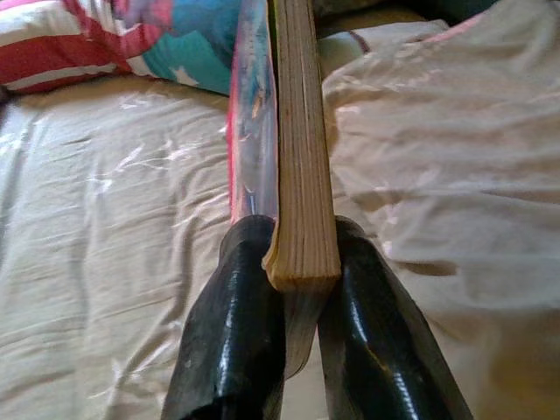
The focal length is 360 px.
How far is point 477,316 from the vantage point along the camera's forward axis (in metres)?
0.258

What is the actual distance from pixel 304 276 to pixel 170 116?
723mm

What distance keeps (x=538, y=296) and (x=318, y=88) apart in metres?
0.250

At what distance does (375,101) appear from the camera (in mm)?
467

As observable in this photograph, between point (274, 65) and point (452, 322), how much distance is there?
10.59 inches

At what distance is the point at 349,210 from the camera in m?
0.480

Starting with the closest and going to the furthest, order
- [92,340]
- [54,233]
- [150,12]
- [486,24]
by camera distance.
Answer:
[92,340], [486,24], [54,233], [150,12]

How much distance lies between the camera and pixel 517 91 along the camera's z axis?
400mm

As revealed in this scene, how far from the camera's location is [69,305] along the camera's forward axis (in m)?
0.472

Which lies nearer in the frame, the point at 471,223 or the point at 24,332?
the point at 471,223

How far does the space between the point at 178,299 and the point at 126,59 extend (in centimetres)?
60.1

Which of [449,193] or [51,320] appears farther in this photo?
[51,320]

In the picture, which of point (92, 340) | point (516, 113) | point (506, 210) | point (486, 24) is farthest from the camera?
point (486, 24)

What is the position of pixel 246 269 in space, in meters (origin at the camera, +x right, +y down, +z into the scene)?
(-0.005, 0.011, 0.063)

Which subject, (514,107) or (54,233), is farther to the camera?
(54,233)

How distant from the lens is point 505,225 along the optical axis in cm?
29.5

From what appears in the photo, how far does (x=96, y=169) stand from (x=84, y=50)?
347mm

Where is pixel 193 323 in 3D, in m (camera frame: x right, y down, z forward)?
(-0.014, 0.020, 0.061)

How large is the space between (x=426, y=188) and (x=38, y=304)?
0.523m

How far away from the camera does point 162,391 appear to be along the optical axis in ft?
1.227

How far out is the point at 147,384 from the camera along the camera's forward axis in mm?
381

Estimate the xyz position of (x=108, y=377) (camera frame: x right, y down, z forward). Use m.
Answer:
(-0.191, 0.193, 0.395)

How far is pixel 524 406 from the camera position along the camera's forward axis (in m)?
0.224
